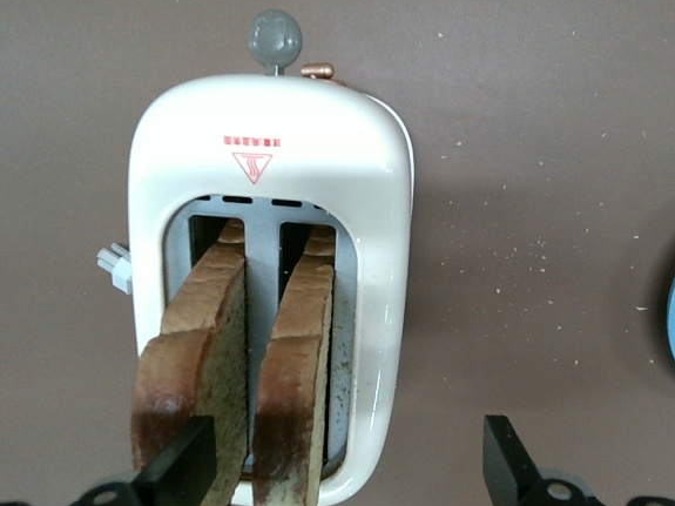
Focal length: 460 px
Am I, at my fingertips, closer than 6.9 cm to the cream rounded toaster @ [276, 142]?
no
